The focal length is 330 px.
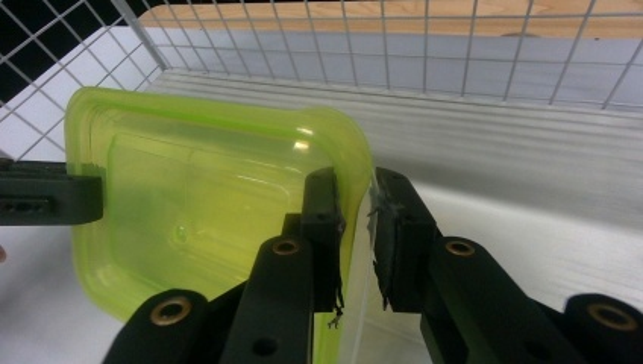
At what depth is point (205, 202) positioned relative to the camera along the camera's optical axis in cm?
16.6

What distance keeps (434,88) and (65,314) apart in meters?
0.286

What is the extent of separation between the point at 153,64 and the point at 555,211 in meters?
0.357

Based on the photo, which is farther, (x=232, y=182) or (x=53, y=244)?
(x=53, y=244)

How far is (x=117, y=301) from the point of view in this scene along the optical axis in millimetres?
172

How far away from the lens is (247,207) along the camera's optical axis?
0.161m

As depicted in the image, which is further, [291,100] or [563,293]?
[291,100]

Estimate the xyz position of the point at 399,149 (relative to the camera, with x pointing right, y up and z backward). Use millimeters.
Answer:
(49, 21, -205)

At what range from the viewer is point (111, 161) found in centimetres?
16.9

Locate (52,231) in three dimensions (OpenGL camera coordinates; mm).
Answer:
(-211, -38, -257)

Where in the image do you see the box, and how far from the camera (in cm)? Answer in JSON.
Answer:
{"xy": [205, 188], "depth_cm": 16.6}

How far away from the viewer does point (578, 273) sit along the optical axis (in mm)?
143

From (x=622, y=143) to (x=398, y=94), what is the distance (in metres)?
0.128

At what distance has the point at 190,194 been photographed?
0.548 feet

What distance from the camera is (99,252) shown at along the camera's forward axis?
178 mm

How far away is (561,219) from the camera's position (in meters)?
0.158

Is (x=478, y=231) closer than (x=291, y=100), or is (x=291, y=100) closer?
(x=478, y=231)

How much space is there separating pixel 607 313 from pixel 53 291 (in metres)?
0.289

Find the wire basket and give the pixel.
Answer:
[425, 46]
